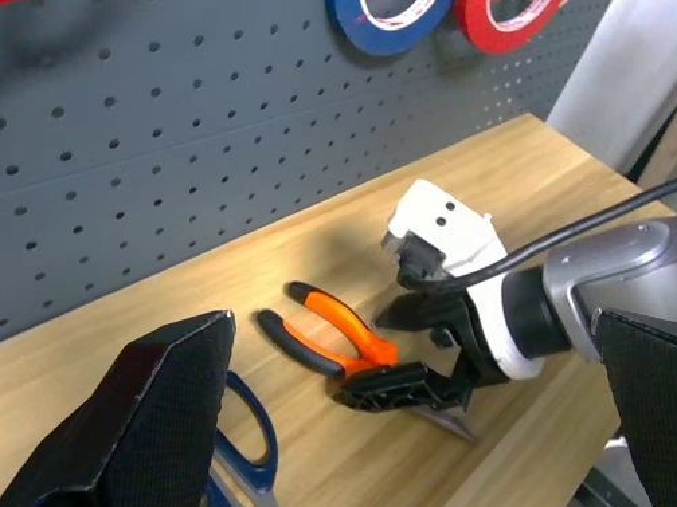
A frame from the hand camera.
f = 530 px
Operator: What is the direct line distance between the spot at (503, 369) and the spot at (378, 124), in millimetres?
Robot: ~251 mm.
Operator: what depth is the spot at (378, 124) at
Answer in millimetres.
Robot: ~453 mm.
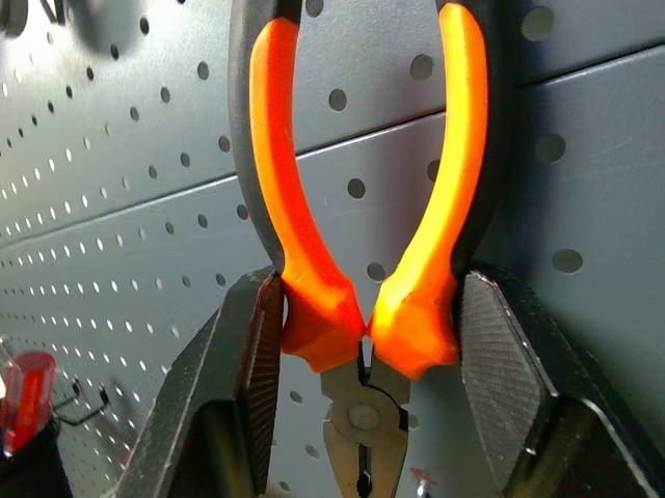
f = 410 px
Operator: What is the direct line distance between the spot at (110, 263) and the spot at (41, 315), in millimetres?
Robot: ~142 mm.
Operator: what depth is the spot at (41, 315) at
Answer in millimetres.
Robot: ~299 mm.
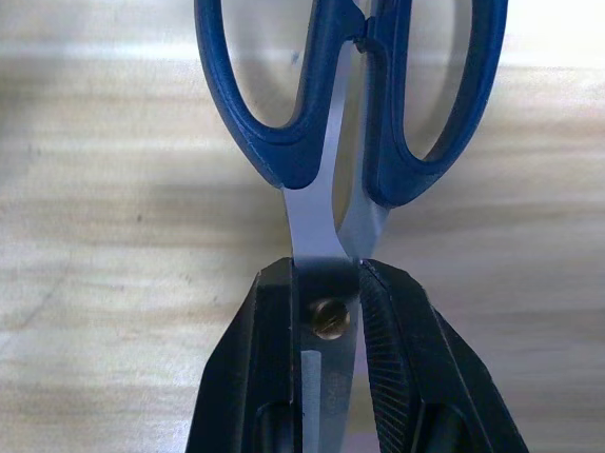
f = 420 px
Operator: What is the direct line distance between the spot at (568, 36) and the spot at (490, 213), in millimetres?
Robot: ~68 mm.
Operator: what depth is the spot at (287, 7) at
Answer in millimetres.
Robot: ~132 mm.
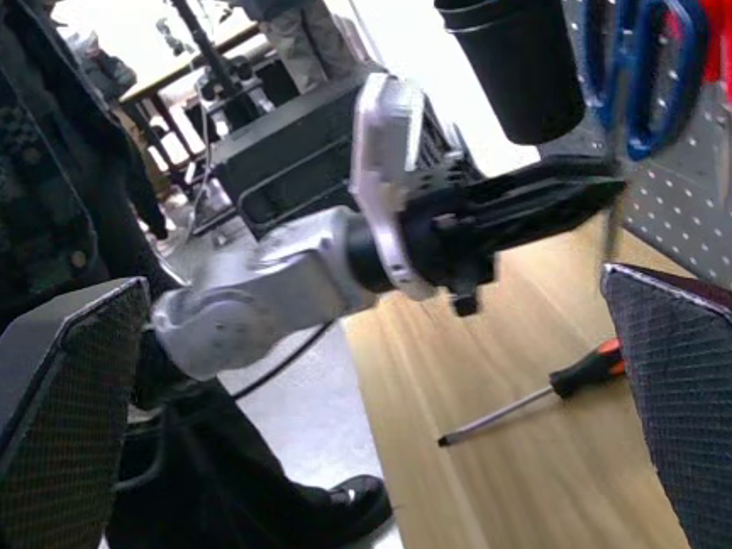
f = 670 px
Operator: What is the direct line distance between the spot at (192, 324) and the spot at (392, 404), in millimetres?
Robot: ~249 mm.
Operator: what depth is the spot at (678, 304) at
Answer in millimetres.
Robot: ~86 mm.
